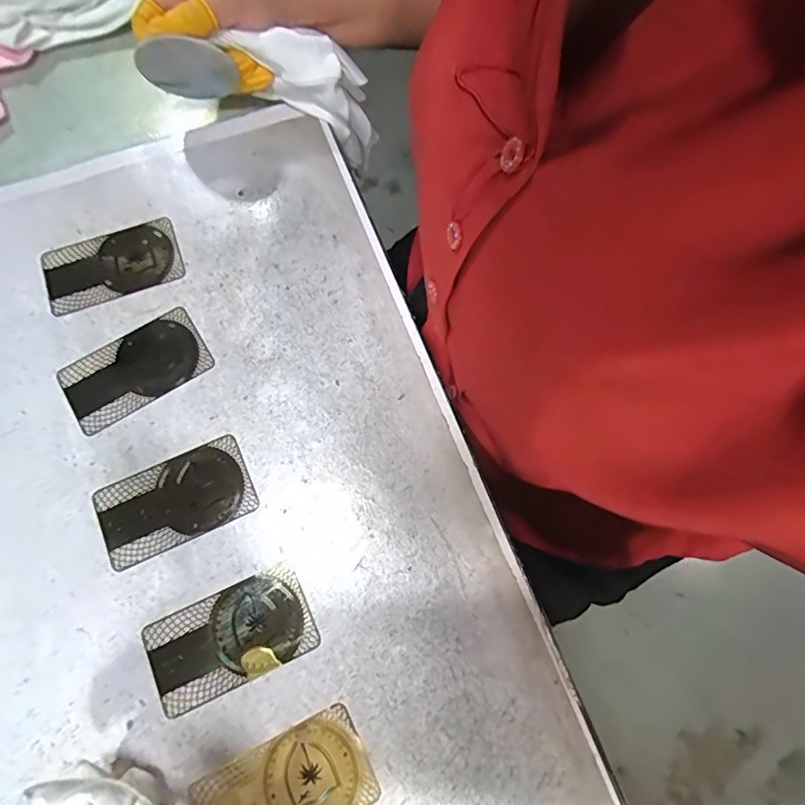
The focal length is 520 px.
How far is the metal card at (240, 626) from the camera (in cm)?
28.0
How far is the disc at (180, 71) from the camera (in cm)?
34.1
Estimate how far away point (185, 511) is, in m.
0.298
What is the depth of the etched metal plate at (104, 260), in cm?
33.9
